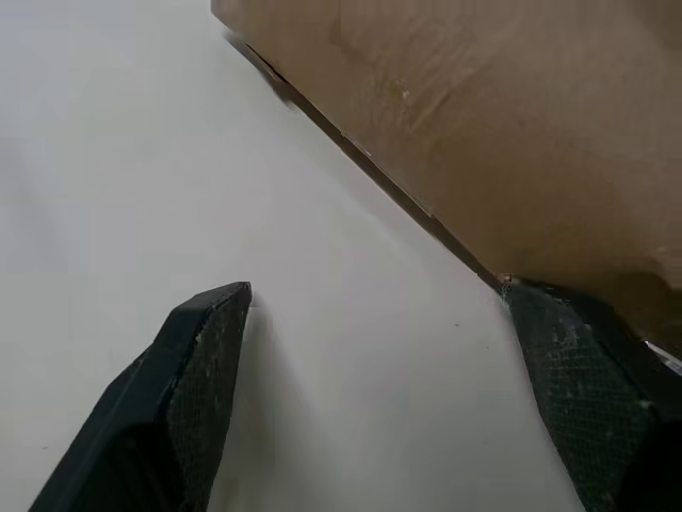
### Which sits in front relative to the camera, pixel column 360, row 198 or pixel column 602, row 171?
pixel column 602, row 171

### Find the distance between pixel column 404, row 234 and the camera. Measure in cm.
11.9

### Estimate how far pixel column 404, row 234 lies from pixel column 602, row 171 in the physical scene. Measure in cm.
5.3

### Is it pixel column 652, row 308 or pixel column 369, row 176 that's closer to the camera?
pixel column 652, row 308

